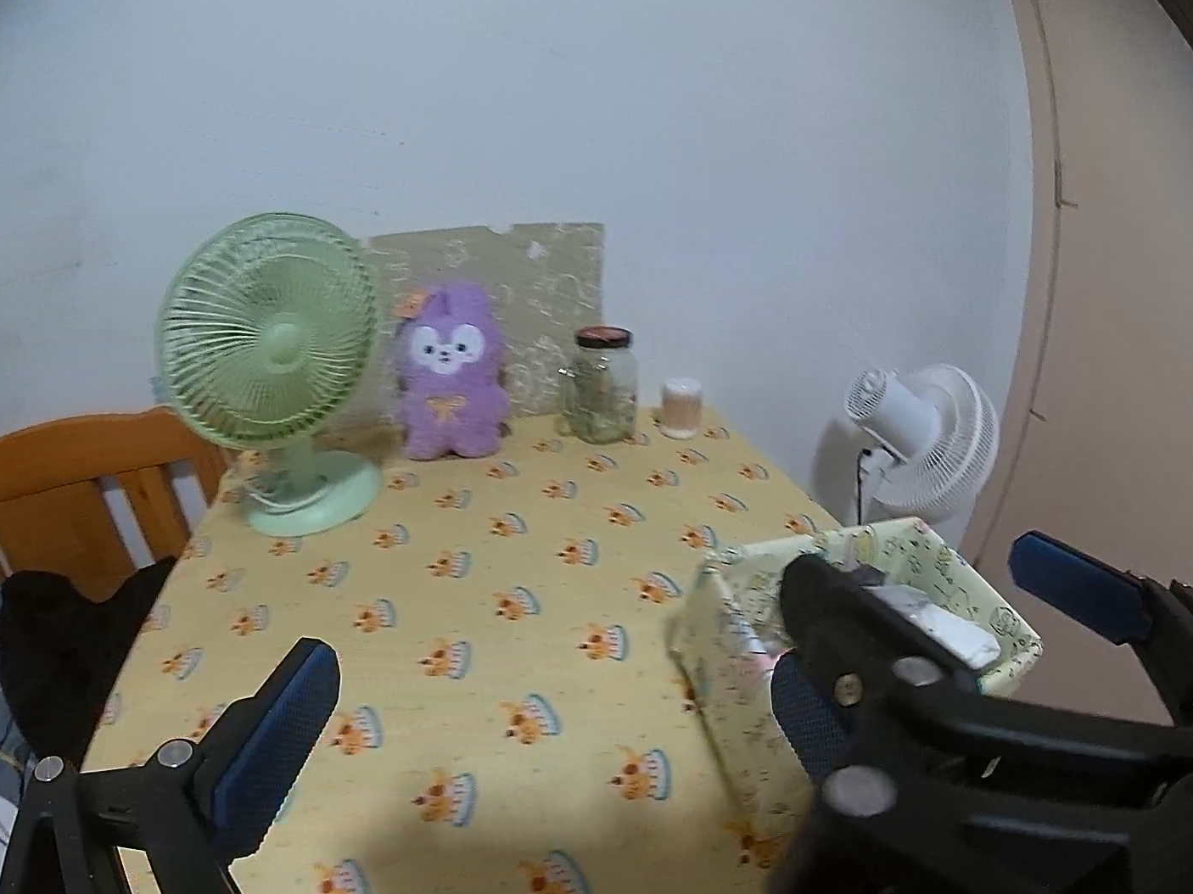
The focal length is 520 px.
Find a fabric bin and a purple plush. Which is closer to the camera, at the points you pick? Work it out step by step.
Fabric bin: pixel (727, 638), depth ≈ 26.3 cm
Purple plush: pixel (450, 351), depth ≈ 60.7 cm
Depths: 26.3 < 60.7
Answer: fabric bin
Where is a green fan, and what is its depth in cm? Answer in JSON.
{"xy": [271, 316], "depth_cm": 36.7}
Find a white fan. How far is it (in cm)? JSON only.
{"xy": [930, 420], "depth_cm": 67.8}
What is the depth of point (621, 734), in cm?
30.5
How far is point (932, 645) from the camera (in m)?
0.064
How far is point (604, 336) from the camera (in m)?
0.621
